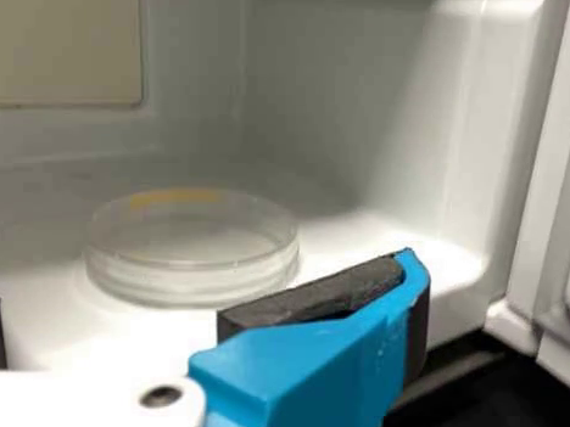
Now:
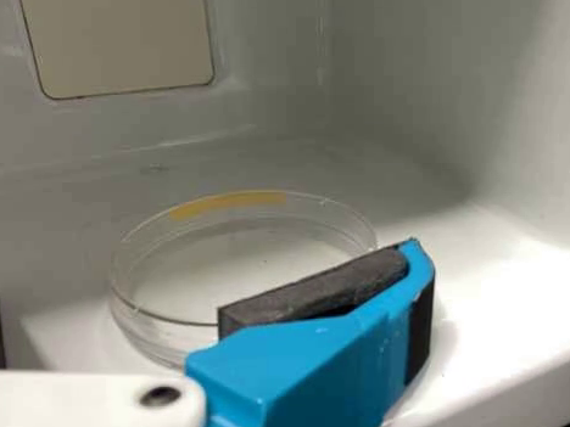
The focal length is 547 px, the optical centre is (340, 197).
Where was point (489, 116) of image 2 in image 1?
[373, 143]
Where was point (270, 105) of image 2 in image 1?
[190, 126]
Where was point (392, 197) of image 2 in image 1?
[297, 203]
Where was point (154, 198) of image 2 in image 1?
[92, 195]
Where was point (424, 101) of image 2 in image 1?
[324, 131]
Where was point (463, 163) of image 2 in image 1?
[352, 179]
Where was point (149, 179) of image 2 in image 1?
[83, 180]
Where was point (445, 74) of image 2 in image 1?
[341, 111]
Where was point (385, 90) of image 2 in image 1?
[292, 121]
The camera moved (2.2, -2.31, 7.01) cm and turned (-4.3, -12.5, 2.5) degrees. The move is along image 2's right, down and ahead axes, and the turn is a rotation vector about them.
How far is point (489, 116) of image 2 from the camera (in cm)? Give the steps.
Match in image 1: (373, 143)
Lens distortion: small
With the camera's turn undone = (373, 143) rotated by (4.3, 12.5, -2.5) degrees = (494, 94)
Disparity in y = 94 - 116 = -22 px
Pixels from centre = 94 - 197 = -103 px
Depth = (focal length * move down - pixels from centre * move ahead) / disparity = (547 * (-2.31) - (-103) * 7.01) / (-22) = (-1263.57 - (-722.03)) / (-22) = -541.54 / (-22) = 24.6 cm
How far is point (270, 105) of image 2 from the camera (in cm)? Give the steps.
Match in image 1: (190, 126)
Lens distortion: small
With the camera's turn undone = (190, 126) rotated by (4.3, 12.5, -2.5) degrees = (308, 91)
Disparity in x = 308 - 270 = 38 px
Pixels from centre = 308 - 340 = -32 px
Depth = (focal length * move right - pixels from centre * move ahead) / disparity = (547 * 2.2 - (-32) * 7.01) / 38 = (1203.4 - (-224.32)) / 38 = 1427.72 / 38 = 37.6 cm
